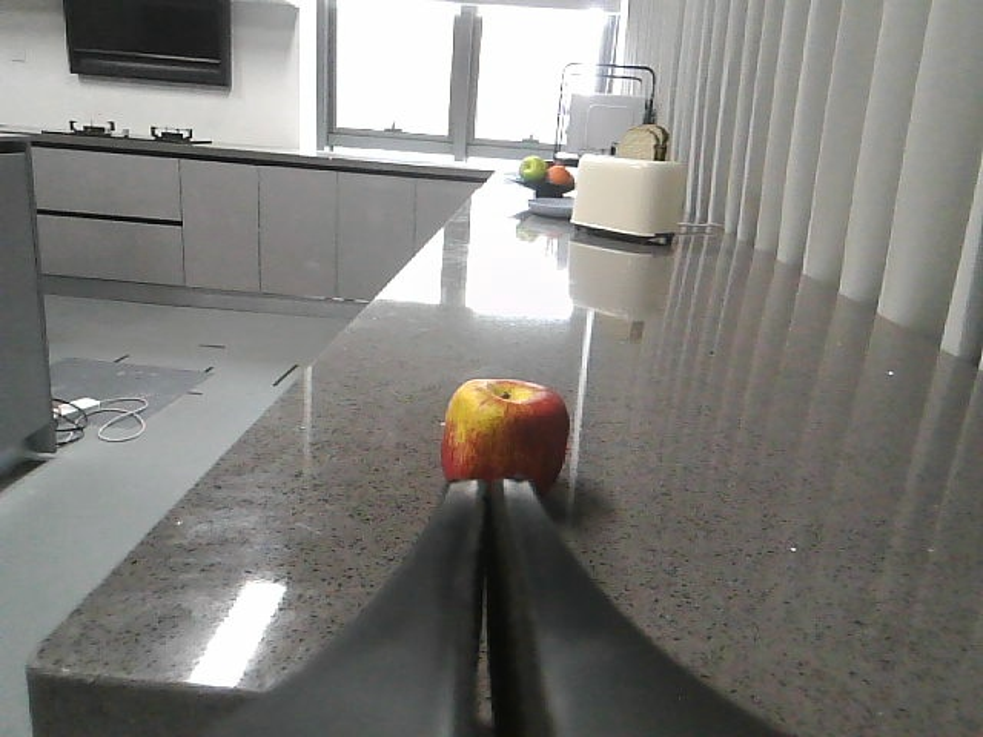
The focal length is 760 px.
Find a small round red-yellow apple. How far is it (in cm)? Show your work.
Position in the image: (506, 436)
Edge pixels: (442, 426), (567, 441)
Span in the image = √((567 − 442)² + (441 − 426)²) = 126 px
Physical span ≈ 7.1 cm
Depth = focal length × physical span ÷ span in the image = 760 × 7.1 ÷ 126 = 42.8 cm
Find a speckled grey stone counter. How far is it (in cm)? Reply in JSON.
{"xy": [767, 521], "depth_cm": 43.1}
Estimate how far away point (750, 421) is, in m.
0.59
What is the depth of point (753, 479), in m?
0.48
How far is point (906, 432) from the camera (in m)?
0.59
